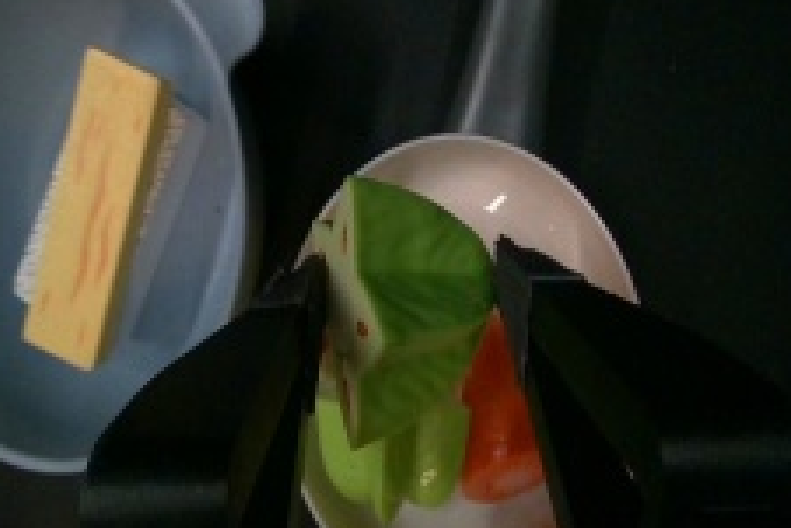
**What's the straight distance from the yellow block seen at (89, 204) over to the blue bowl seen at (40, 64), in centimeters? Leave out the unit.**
5

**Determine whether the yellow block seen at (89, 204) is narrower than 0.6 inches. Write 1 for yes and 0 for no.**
0

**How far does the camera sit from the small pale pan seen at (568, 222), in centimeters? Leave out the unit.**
17

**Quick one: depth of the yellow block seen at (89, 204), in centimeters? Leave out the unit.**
16

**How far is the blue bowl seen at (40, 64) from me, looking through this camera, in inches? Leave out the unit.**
7

